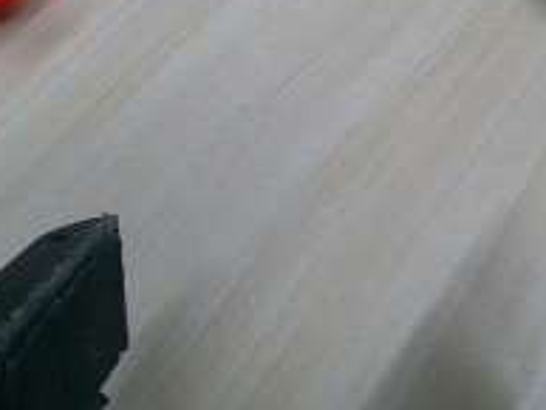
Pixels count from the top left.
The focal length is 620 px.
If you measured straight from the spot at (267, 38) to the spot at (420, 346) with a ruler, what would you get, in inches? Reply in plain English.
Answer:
The distance is about 3.1 inches.
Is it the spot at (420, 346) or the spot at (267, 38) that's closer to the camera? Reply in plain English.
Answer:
Looks like the spot at (420, 346).
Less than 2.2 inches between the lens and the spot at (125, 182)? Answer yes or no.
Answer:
no
